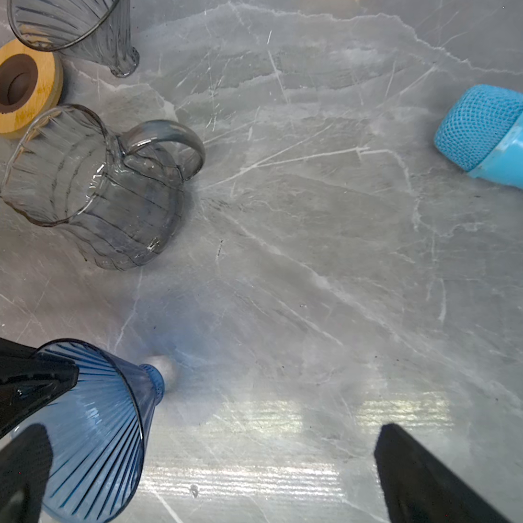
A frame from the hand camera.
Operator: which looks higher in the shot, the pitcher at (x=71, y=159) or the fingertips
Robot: The pitcher at (x=71, y=159) is higher in the shot.
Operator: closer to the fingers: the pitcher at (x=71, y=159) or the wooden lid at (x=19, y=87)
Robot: The closer one is the pitcher.
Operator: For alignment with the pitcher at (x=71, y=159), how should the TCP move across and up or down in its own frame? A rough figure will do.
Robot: It's 11 cm to the left and 4 cm up.
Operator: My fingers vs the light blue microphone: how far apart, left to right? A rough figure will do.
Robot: I'd say 17 cm to the right.
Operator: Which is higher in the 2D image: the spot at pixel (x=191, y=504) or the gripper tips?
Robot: The gripper tips are higher in the 2D image.
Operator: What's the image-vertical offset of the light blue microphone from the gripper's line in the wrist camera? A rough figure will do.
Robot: 6 cm up in the wrist view.
